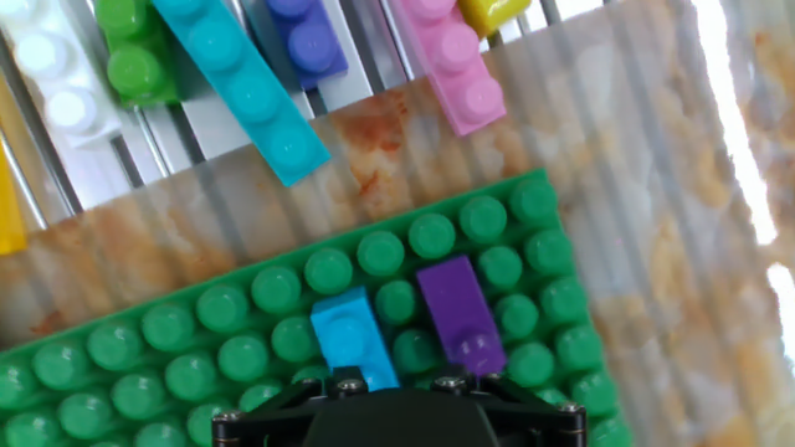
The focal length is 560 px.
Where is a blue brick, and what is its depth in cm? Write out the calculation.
Location: (299, 142)
Endpoints: (220, 94), (264, 63)
Size in pixels = √((264 - 220)² + (94 - 63)²) = 54 px
Physical size ≈ 2.9 cm
Depth = focal length · physical size / size in pixels = 560 · 2.9 / 54 = 30.1 cm
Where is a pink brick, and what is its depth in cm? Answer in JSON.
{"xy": [442, 36], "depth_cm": 31.6}
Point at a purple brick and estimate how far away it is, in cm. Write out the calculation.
Location: (449, 279)
Endpoints: (438, 329), (489, 310)
Size in pixels = √((489 - 438)² + (329 - 310)²) = 54 px
Physical size ≈ 3.1 cm
Depth = focal length · physical size / size in pixels = 560 · 3.1 / 54 = 32.1 cm
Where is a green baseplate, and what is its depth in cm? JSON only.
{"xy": [122, 383], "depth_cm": 32.2}
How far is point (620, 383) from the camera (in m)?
0.391
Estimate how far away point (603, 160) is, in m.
0.373
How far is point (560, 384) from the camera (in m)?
0.359
